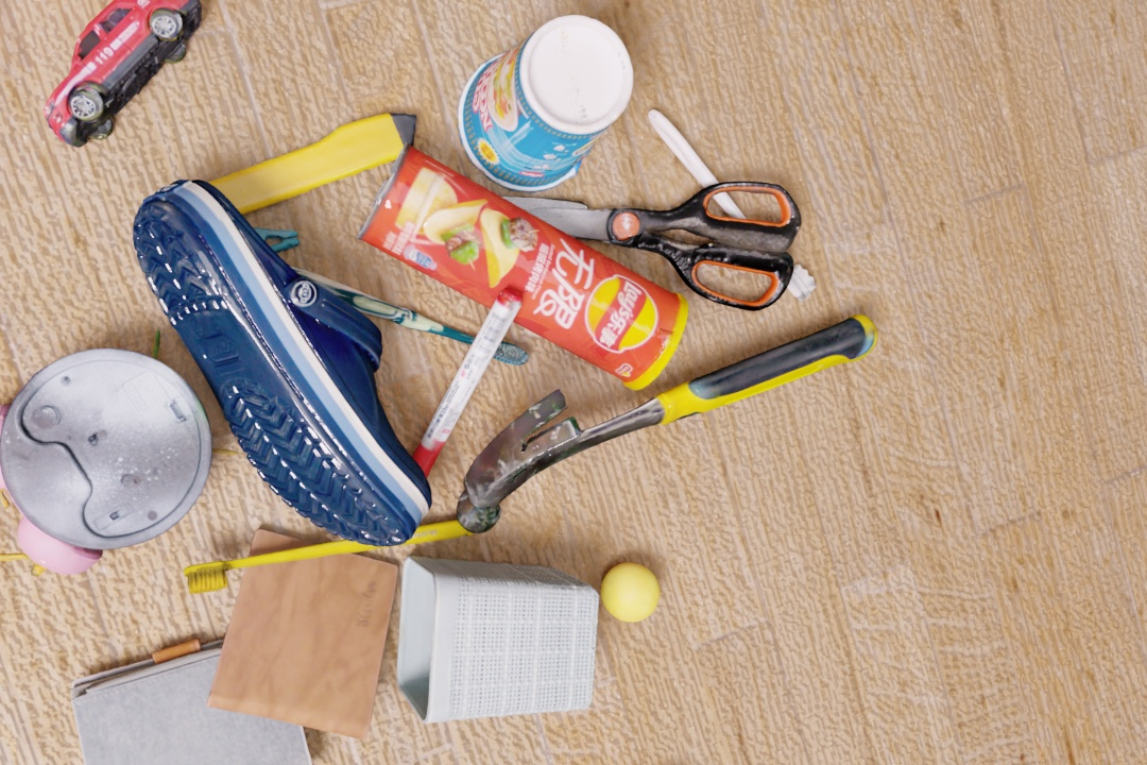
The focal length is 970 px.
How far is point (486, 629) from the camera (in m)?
0.583
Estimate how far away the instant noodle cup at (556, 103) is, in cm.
62.3
